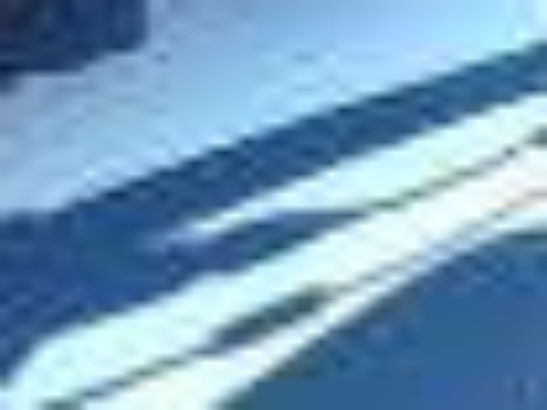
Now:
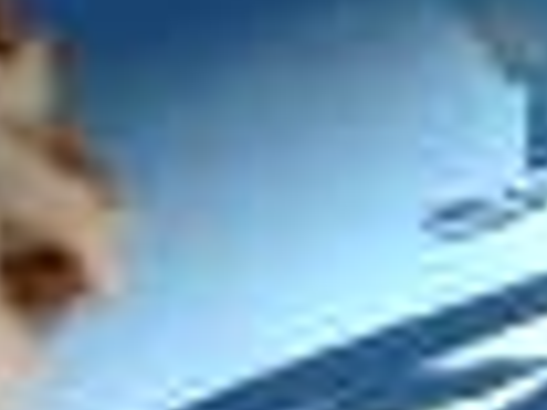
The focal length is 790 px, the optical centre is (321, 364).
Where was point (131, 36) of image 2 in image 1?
out of view
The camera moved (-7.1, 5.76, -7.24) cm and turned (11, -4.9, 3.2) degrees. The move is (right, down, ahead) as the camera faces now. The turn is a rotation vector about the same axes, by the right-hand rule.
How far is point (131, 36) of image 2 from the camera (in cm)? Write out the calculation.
Match in image 1: out of view, so can't triangulate
Estimated depth ≈ 28.5 cm
